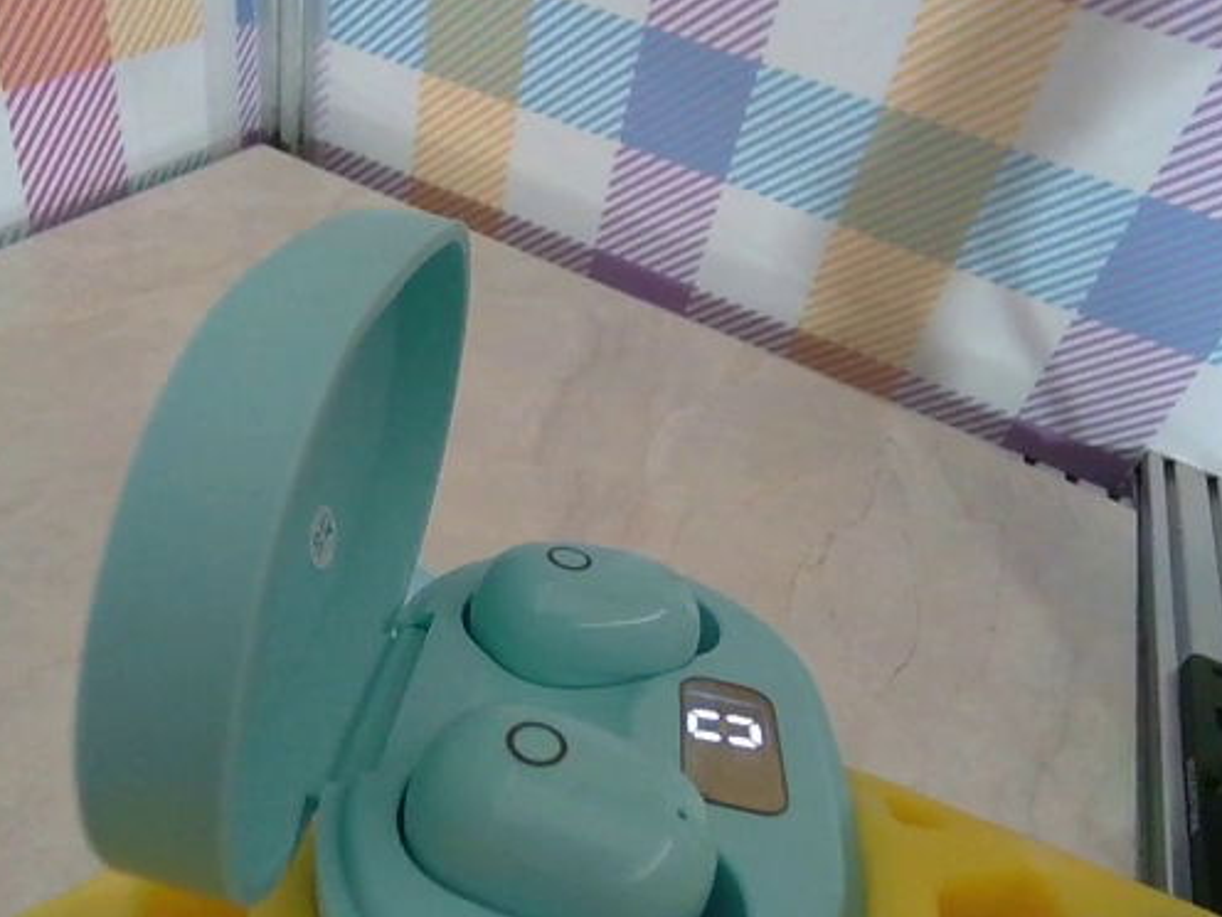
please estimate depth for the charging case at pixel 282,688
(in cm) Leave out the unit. 7.0
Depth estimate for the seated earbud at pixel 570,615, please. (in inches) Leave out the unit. 3.3
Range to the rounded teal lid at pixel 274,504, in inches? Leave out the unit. 2.0
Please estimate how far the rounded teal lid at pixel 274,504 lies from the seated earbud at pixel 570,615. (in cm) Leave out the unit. 3.7
